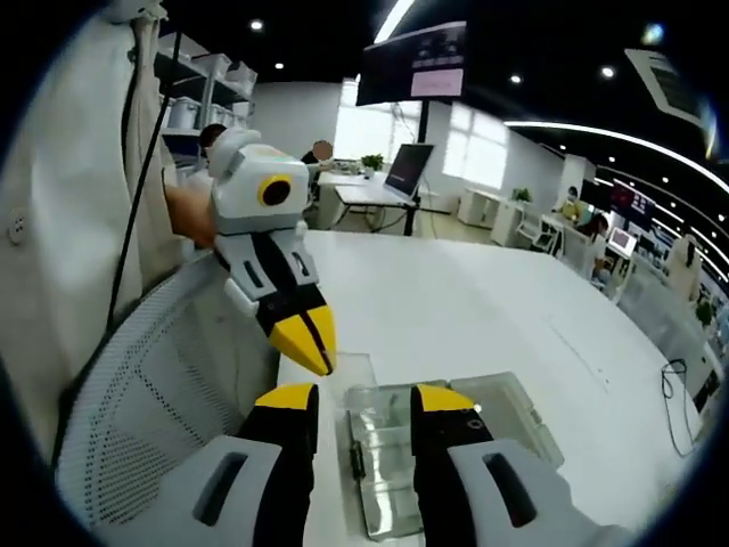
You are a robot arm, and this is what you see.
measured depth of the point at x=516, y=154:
423 centimeters
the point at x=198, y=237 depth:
20 centimeters
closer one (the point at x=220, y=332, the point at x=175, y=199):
the point at x=175, y=199
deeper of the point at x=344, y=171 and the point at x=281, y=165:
the point at x=344, y=171
